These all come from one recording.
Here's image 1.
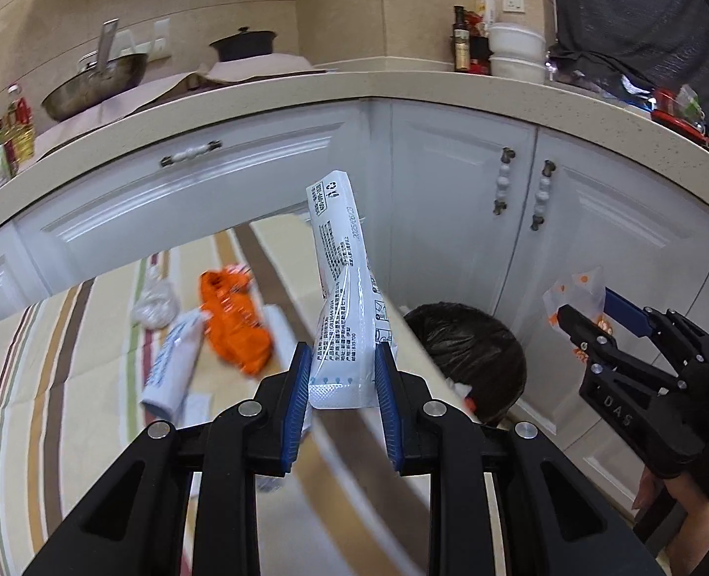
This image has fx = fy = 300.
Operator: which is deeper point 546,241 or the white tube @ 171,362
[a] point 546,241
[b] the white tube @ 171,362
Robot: a
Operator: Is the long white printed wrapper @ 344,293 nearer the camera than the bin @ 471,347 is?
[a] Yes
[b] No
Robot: a
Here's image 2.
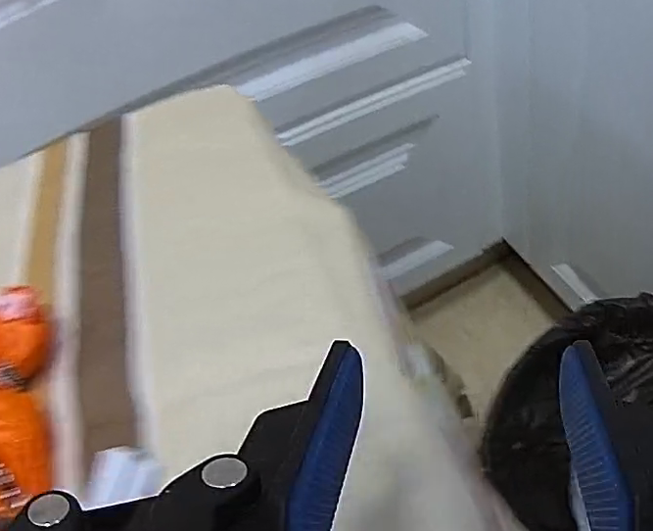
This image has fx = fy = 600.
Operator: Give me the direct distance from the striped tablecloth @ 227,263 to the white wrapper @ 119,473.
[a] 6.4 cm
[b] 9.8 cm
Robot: b
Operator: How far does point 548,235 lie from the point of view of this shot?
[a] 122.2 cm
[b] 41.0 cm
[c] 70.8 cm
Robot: c
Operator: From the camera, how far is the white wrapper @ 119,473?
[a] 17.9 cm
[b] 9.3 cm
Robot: a
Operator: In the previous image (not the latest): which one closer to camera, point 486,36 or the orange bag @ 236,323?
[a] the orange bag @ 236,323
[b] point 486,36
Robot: a
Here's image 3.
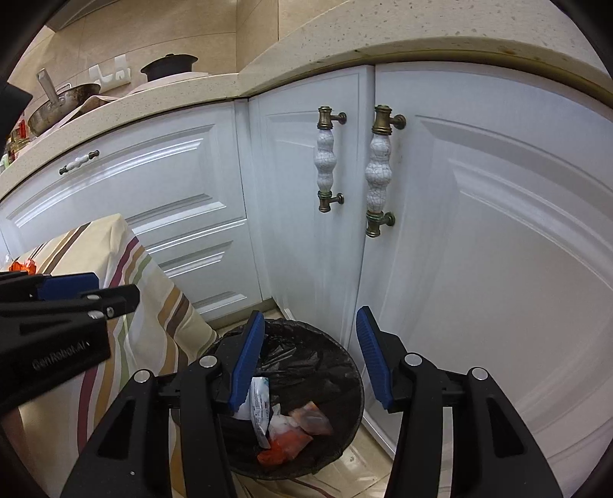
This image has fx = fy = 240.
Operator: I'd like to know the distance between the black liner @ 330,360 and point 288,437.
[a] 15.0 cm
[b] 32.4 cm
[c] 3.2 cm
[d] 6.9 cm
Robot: a
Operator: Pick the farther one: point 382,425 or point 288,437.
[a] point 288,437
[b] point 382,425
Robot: b
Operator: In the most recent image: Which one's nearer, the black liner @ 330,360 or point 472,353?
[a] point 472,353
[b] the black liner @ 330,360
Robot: a
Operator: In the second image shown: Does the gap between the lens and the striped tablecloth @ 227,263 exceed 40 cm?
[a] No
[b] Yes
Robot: a
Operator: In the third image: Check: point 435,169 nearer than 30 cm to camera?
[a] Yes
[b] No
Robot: a
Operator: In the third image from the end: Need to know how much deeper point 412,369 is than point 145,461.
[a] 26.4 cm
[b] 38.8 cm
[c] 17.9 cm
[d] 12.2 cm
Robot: c
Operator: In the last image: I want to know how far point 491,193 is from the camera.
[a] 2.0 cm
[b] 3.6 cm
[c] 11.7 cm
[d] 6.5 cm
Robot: c
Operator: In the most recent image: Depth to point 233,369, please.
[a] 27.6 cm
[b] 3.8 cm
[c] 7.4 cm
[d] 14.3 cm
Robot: c
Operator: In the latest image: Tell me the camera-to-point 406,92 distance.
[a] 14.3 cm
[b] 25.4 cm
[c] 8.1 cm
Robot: a
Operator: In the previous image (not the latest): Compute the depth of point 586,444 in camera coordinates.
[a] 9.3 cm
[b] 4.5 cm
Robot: a
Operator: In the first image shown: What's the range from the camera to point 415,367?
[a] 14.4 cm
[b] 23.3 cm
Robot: b
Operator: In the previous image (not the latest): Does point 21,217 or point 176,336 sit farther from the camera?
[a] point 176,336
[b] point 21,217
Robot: b
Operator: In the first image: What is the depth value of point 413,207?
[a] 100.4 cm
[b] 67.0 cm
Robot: b
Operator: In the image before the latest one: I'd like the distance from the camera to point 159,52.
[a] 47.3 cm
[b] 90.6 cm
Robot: a
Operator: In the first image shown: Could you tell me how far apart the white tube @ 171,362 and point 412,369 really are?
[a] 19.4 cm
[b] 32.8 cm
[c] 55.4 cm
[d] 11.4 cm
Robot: a
